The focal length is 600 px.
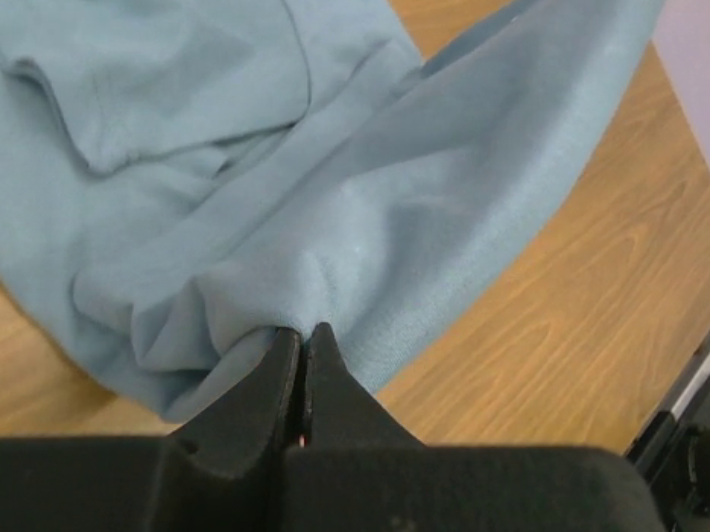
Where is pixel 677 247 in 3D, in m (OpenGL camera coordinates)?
(0.293, 0.017, -0.549)

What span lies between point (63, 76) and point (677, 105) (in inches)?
23.36

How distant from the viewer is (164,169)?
0.26 meters

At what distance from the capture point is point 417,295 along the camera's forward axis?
0.550 feet

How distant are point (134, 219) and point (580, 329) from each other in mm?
322

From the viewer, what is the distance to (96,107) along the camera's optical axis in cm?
24.7

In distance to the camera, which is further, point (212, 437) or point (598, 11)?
point (598, 11)

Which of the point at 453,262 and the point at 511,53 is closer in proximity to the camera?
the point at 453,262

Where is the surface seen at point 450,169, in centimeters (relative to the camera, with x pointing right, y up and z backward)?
(3.0, 3.1, -19.1)

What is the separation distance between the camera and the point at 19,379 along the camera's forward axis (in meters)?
0.22

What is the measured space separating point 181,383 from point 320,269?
99 millimetres

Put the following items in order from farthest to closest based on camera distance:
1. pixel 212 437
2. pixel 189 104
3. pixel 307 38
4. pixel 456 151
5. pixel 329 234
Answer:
pixel 307 38, pixel 189 104, pixel 456 151, pixel 329 234, pixel 212 437

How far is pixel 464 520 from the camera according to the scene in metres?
0.03

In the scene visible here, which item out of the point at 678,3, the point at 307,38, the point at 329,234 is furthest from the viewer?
the point at 678,3

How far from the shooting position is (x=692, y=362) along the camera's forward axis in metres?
0.52

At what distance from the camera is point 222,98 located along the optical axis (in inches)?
11.42

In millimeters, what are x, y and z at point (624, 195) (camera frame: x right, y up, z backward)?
(228, 60, -511)

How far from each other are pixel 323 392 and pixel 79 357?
0.541 ft

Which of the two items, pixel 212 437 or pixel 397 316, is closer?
pixel 212 437

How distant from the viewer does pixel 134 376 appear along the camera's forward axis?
0.750ft

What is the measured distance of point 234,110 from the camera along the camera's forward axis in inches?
11.46

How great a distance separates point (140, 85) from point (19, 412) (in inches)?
5.76

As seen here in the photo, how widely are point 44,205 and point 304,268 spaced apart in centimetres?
13.8
